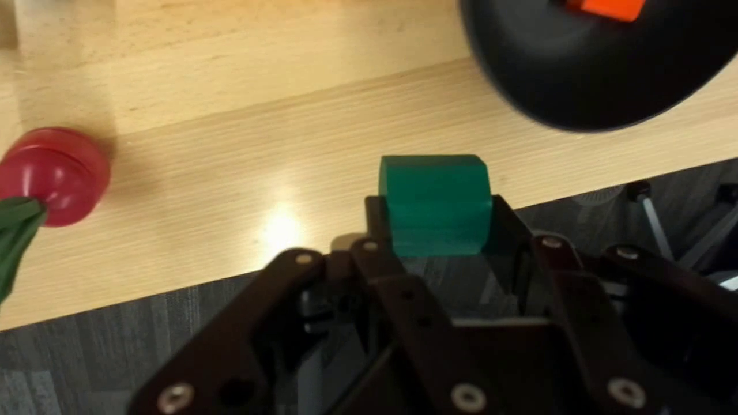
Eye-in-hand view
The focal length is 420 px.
Estimate the distance from the camera to the spot at [70, 267]. Answer in cm. No need to be exact. Don't use digits. thirty centimetres
Determine whether the spot at [505, 321] is positioned at a distance of less than 5.2 centimetres from the camera. no
What depth does the camera see the spot at [345, 80] at? Answer in cm. No need to be exact. Don't use digits. twenty-seven centimetres
What's the distance from my viewpoint to the spot at [75, 76]? Answer in cm. No need to be exact. Don't use digits. twenty-four centimetres
From this vantage point, how far off is the spot at [588, 51]? Answer in cm. No need to be exact. Don't use digits. twenty-seven centimetres
Measured from the camera, is the spot at [523, 370] farther than the spot at [357, 135]? no
